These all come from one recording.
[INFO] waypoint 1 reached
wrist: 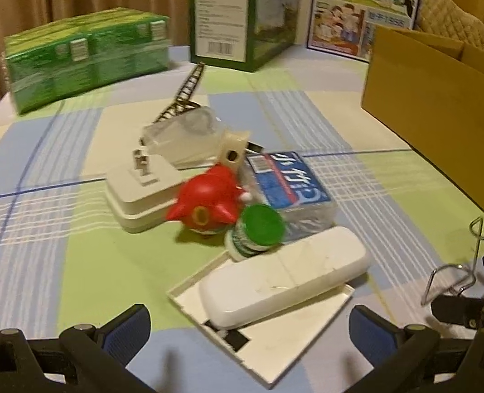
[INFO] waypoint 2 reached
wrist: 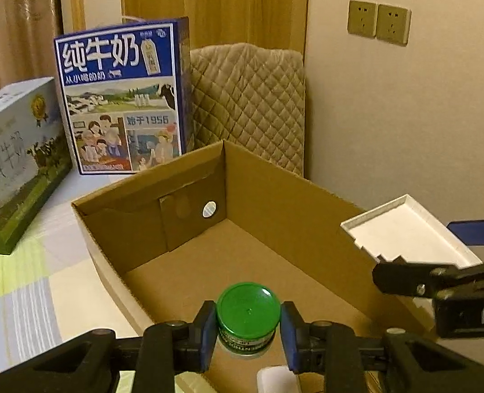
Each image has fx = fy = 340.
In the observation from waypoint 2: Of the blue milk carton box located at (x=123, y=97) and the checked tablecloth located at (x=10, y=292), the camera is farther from the blue milk carton box.
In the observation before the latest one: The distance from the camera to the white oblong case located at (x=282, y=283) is one hundred ninety-eight millimetres.
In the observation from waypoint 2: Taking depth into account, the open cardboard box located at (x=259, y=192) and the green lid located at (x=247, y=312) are two hundred eighty-nine millimetres apart.
